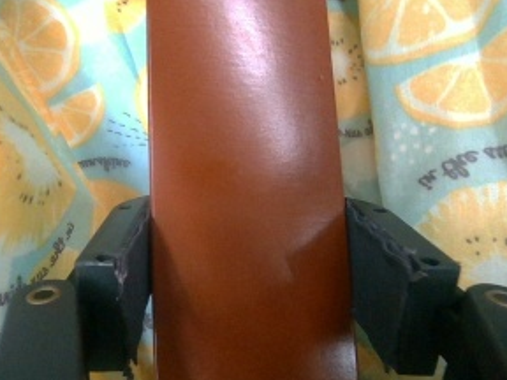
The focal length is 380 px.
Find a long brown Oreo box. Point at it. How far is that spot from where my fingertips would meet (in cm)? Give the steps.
Where the fingertips would meet: pixel (239, 231), depth ≈ 11.2 cm
Long brown Oreo box: pixel (254, 354), depth ≈ 8.3 cm
Forward = object depth - fingertip depth = 8.3 - 11.2 = -2.9 cm
Right of the fingertips ≈ 0.1 cm
Down from the fingertips ≈ 2.5 cm
Total distance = √(forward² + right² + down²) = √((-2.9)² + 0.1² + 2.5²) = 3.8 cm
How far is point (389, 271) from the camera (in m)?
0.07
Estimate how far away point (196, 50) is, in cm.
9.4
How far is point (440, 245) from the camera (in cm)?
9.1
